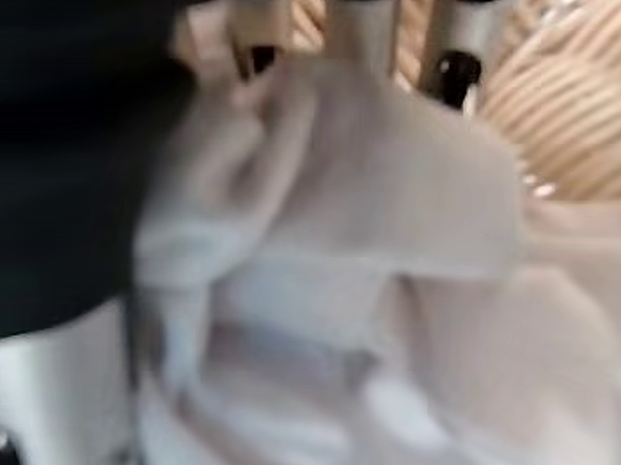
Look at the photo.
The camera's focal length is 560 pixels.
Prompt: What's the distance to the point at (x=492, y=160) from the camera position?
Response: 11.0 cm

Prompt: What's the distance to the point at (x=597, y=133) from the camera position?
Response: 20.6 cm

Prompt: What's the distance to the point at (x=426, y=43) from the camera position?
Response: 12.4 cm

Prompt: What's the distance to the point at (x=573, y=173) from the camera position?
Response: 20.4 cm

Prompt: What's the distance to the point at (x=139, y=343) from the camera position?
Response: 9.6 cm

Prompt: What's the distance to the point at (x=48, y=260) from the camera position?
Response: 6.7 cm

